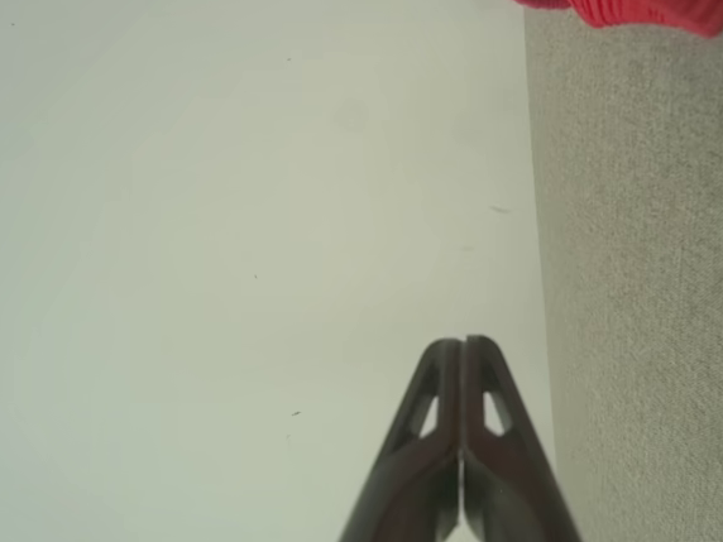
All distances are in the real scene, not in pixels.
Measure pixel (x=354, y=177) to pixel (x=393, y=157), straight line.
=> It comes to 1.4 inches.
Estimate how far pixel (x=559, y=105) lies from pixel (x=671, y=413) in the physical scene.
=> approx 6.3 inches
Range to pixel (x=354, y=177)?
=> It's 21.3 inches away.
